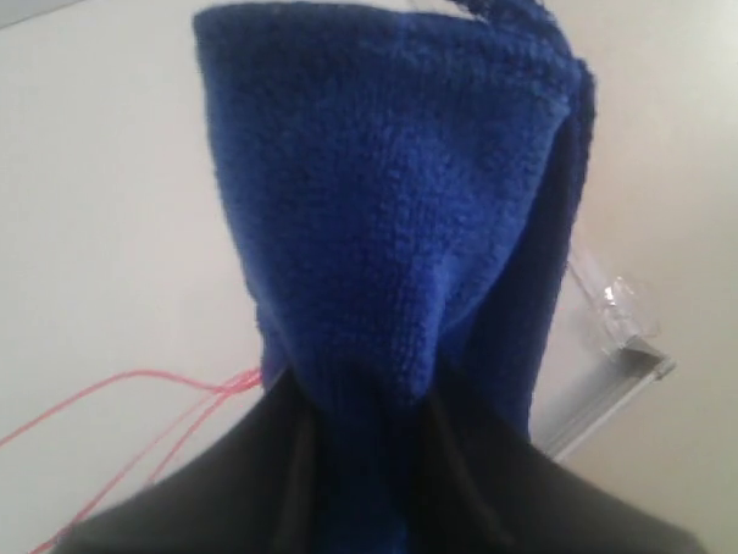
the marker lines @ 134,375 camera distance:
25 centimeters
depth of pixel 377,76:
9 centimeters
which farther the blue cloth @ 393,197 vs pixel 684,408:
pixel 684,408
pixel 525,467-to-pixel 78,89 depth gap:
19 centimeters
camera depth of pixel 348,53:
9 centimeters
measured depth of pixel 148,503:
6 centimeters
